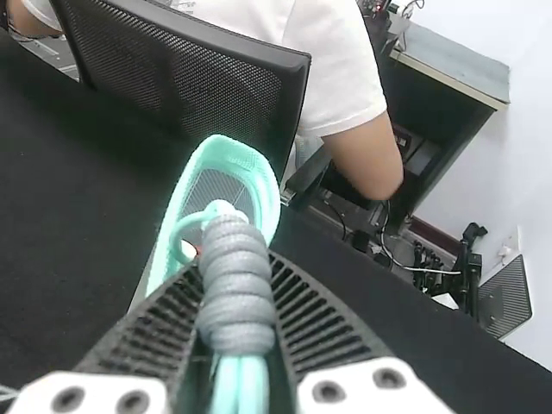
distance from camera to the white shirt located at (328, 53) in metres? Leave out the unit.
Answer: 0.512
Which is nearest the camera out of point (35, 192) and point (425, 197)?
Answer: point (35, 192)
Give me the range from the camera to point (158, 375). Report lengths in metres. Leave out the unit.
Answer: 0.081
checking depth order, point (530, 65) or point (534, 269) nearer the camera?
Answer: point (534, 269)
How far off is point (534, 269) from the white shirt located at (328, 53) in metres? Leave out the unit.
Answer: 1.080
the depth at point (157, 332) in metres? Leave out the unit.
Answer: 0.091
Checking: how far is point (204, 355) from my camera right now in metres? Leave out the unit.
Answer: 0.092
If you stretched a string from point (157, 332) straight to point (425, 197), how long would it be in metres? Leave out the unit.
Answer: 1.853
